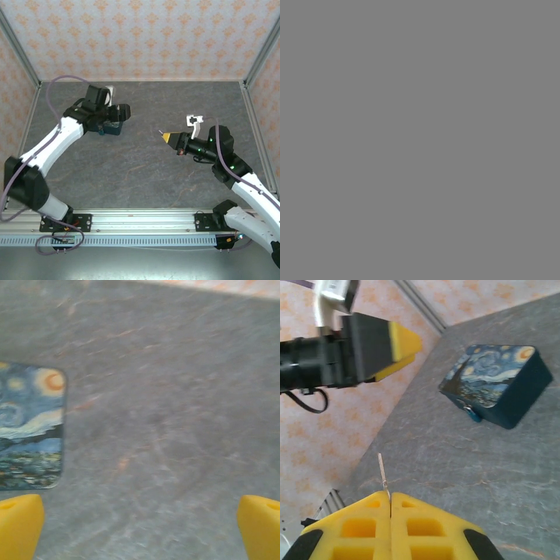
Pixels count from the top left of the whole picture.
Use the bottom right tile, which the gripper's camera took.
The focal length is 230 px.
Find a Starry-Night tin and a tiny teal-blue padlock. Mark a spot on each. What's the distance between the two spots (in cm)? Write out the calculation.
Starry-Night tin: pixel (495, 381), depth: about 39.2 cm
Tiny teal-blue padlock: pixel (472, 414), depth: about 46.1 cm
Gap in the image plane: about 5.8 cm
Depth gap = 46.1 - 39.2 = 6.9 cm
Straight-line distance = sqrt(gap in the image plane^2 + depth gap^2) = sqrt(5.8^2 + 6.9^2) = 9.0 cm
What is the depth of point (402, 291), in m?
0.808
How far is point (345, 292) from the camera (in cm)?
24.0
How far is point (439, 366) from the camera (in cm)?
72.1
